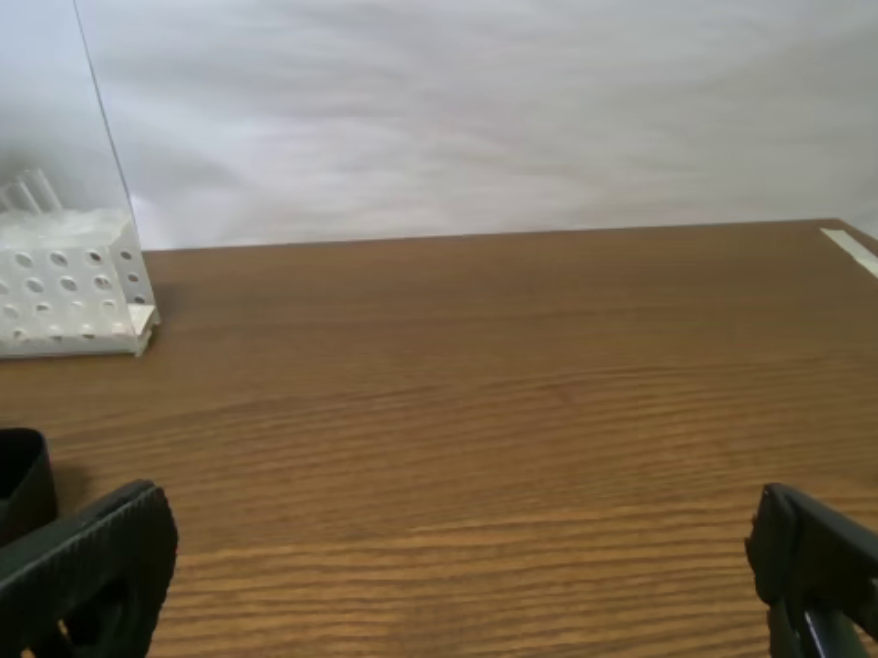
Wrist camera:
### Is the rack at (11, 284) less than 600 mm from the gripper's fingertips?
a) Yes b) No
a) Yes

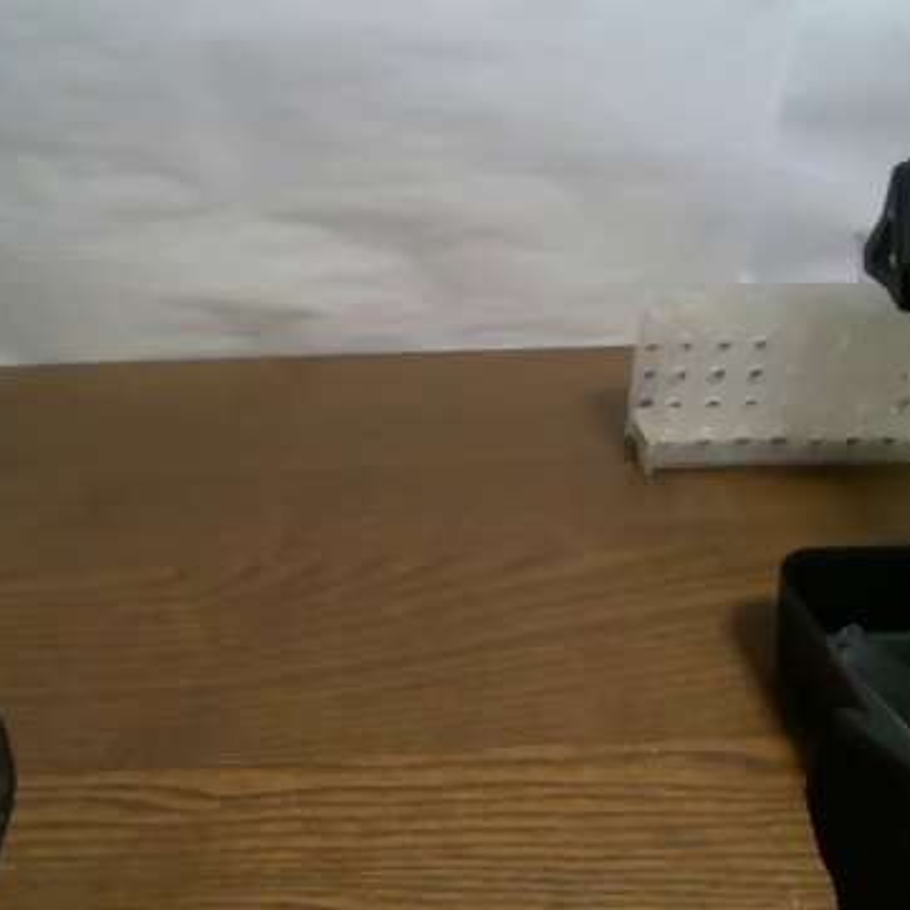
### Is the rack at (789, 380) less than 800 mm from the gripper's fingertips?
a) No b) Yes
b) Yes

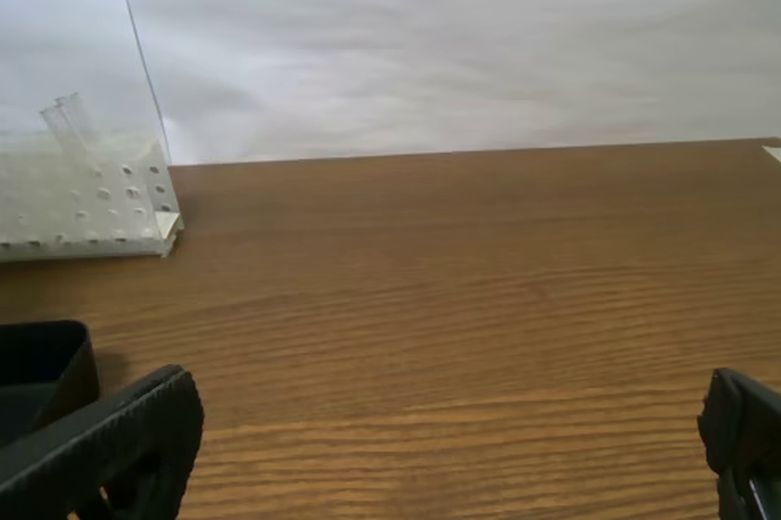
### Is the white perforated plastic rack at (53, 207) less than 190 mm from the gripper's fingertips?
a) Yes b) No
b) No

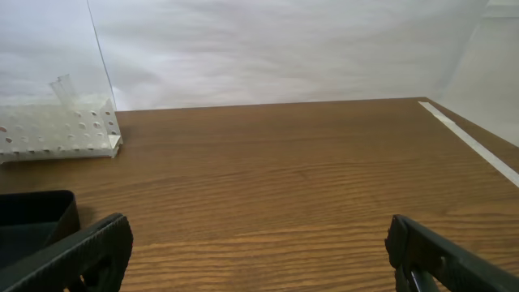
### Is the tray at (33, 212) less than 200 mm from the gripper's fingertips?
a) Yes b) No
b) No

